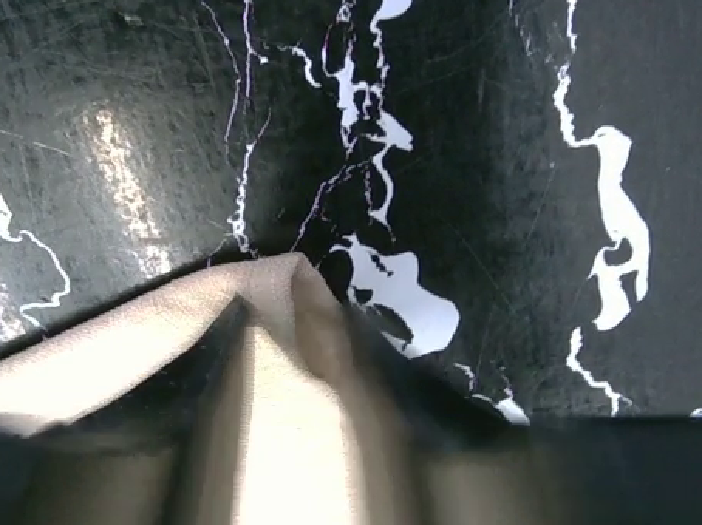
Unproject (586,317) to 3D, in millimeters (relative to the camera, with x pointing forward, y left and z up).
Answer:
(155, -58, -13)

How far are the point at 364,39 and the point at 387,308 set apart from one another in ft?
0.213

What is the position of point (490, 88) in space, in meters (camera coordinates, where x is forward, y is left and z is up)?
(0.128, -0.029, 0.037)

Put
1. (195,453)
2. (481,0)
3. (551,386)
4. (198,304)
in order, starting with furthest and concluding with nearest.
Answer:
(551,386) → (198,304) → (481,0) → (195,453)

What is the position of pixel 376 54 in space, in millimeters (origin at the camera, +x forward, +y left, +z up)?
(125, -5, 43)

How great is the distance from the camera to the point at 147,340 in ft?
0.489

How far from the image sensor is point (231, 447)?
11.0 cm

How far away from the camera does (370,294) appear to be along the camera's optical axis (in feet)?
0.496

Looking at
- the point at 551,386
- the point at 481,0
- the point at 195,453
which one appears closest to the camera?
the point at 195,453

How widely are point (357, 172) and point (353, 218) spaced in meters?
0.011

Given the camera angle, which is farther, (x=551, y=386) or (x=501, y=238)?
(x=551, y=386)

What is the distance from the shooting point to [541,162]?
0.136 metres

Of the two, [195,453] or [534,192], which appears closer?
[195,453]

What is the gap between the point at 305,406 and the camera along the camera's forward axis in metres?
0.163

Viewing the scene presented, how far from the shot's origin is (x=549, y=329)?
0.514 feet

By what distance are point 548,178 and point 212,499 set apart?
97mm

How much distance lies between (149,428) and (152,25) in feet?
0.285

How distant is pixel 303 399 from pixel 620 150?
9.7 centimetres

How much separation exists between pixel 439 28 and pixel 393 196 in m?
0.038

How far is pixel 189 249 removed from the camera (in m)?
0.145

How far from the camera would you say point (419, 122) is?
13.1 centimetres

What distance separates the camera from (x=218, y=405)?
3.72 inches

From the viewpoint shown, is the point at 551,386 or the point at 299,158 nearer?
the point at 299,158
